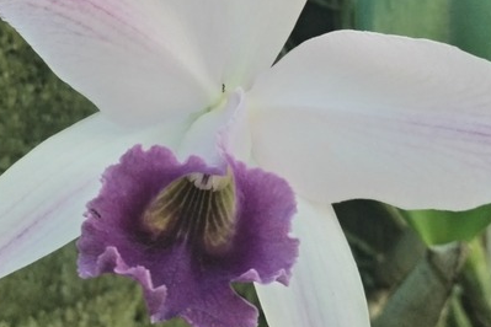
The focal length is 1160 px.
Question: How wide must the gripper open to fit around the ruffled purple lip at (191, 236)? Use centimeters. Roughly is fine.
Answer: It measures about 4 cm.

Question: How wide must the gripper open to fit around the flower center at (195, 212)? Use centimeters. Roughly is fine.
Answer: It measures about 2 cm.

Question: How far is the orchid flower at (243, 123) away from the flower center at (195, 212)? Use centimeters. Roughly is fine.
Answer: Roughly 2 cm.

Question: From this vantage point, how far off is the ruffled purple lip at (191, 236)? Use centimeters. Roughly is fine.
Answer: That's 23 cm.

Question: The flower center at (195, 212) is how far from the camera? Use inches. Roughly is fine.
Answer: Around 9 in.

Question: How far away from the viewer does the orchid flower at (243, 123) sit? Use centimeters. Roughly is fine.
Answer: About 23 cm from the camera.

